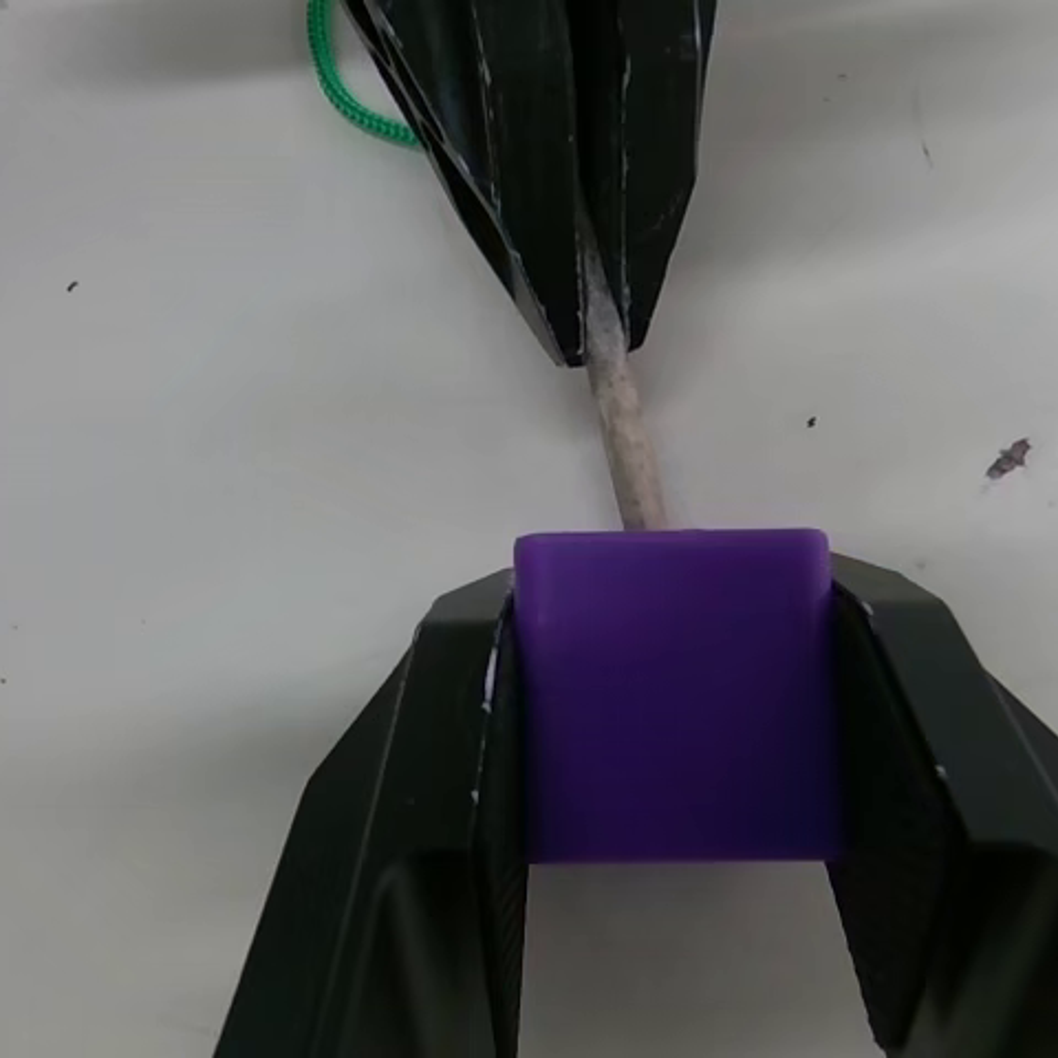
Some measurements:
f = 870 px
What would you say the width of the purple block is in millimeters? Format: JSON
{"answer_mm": 27}
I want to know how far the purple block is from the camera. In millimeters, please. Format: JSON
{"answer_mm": 76}
